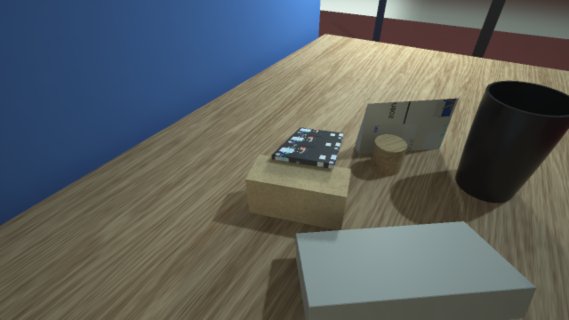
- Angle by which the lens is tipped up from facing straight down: 52 degrees
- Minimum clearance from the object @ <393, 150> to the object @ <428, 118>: 1 centimetre
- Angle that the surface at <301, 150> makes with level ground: 20 degrees
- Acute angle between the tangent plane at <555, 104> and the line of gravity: 1 degree
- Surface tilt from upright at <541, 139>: 2 degrees
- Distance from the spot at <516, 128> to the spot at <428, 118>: 13 centimetres
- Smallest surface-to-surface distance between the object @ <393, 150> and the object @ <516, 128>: 7 centimetres
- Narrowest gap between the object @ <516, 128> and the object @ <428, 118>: 4 centimetres
